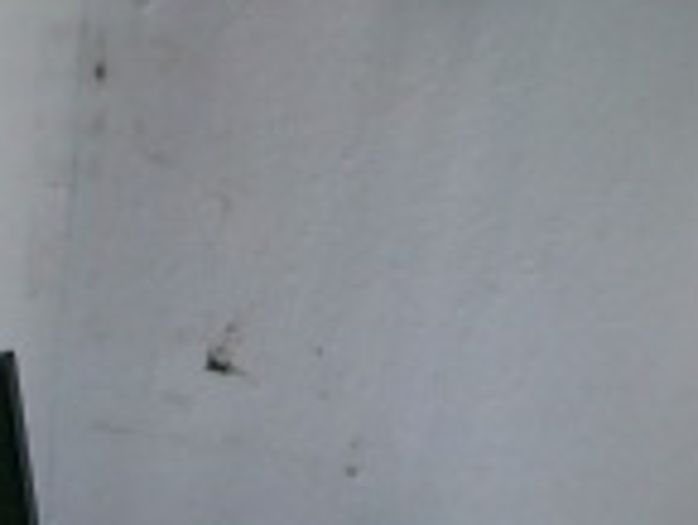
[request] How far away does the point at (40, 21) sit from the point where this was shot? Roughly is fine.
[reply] 0.26 meters
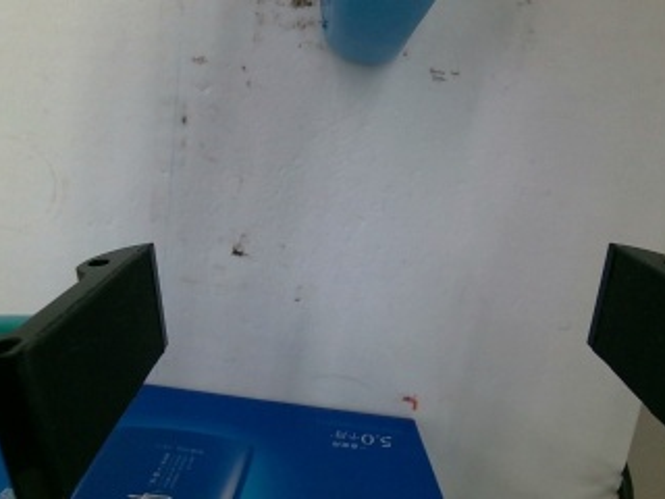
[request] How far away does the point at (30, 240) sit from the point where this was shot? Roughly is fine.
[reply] 0.25 meters
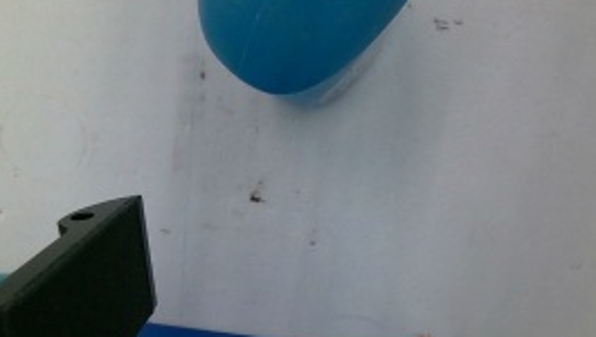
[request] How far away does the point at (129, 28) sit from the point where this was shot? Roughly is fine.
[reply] 0.29 meters
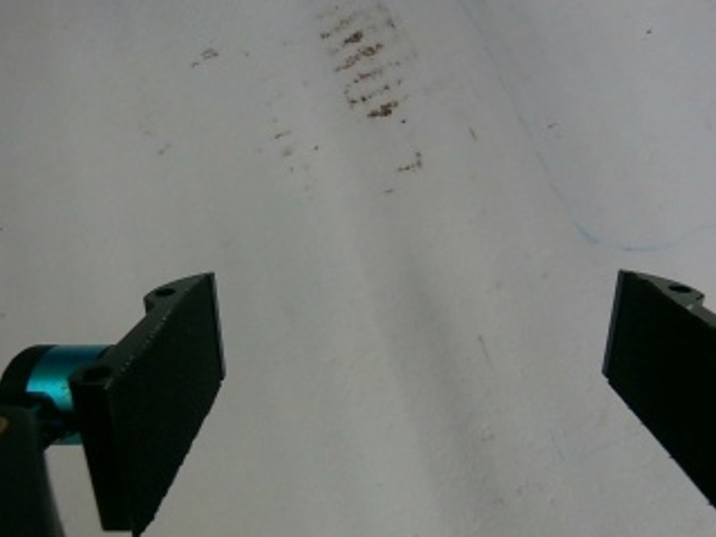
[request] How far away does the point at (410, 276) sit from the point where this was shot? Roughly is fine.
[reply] 0.24 meters
